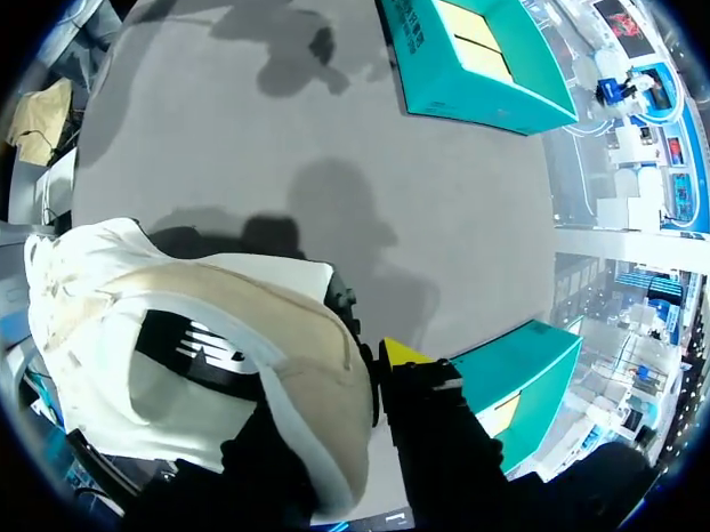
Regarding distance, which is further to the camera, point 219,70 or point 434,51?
point 219,70

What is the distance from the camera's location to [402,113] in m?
0.301

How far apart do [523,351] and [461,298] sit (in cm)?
16.2

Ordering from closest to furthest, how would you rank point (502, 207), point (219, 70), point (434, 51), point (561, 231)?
point (434, 51)
point (219, 70)
point (502, 207)
point (561, 231)

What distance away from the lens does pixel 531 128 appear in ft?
1.014

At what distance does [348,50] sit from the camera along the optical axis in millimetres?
265

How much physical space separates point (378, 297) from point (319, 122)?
0.252 meters

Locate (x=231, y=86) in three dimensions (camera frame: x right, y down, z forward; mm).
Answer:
(-180, -251, 240)

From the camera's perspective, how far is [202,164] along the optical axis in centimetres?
25.3

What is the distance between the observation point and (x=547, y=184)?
38.7cm

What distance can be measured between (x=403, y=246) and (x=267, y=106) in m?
0.272

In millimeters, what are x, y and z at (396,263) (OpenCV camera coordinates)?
(57, -4, 332)

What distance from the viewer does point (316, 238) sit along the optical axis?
303 mm

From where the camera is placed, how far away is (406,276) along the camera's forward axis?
338 mm

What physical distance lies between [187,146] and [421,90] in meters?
0.326

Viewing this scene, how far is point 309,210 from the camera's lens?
0.296 meters

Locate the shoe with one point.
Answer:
(220, 333)

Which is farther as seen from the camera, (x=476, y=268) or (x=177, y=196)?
(x=476, y=268)
